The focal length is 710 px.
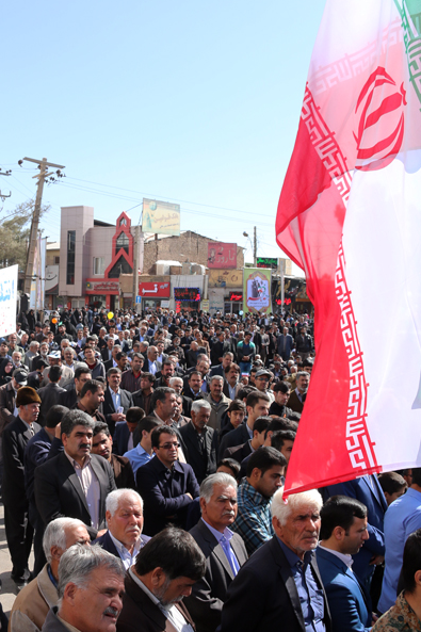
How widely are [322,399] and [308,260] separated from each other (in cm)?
64

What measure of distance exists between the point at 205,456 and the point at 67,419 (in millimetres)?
2365

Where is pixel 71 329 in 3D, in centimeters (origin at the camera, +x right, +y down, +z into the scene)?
(-488, 49, 2482)

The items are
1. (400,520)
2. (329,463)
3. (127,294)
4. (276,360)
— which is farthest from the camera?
(127,294)

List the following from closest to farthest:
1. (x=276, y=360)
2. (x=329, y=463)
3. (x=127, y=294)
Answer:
1. (x=329, y=463)
2. (x=276, y=360)
3. (x=127, y=294)

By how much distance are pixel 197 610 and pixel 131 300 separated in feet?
207

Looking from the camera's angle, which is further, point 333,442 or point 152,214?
point 152,214

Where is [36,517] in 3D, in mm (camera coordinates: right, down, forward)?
(-1468, 1702, 5919)

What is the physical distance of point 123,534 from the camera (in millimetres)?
4174

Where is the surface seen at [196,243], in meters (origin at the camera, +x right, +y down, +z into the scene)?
(-1.53, -7.88, 77.31)

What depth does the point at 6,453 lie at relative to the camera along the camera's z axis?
6.81 m

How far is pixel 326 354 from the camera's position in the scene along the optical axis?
9.65 feet

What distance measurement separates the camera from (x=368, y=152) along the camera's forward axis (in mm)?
3041

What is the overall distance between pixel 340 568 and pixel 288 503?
581mm

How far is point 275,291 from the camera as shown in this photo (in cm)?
5498

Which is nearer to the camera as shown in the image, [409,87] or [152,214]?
[409,87]

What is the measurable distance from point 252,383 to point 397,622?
8.36 meters

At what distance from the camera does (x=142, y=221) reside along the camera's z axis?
2847 inches

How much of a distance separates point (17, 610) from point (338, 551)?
1.73 m

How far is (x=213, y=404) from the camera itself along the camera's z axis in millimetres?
9534

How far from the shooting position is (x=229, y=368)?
11.0 m

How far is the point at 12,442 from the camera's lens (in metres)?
6.79

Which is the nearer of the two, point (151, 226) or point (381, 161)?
point (381, 161)
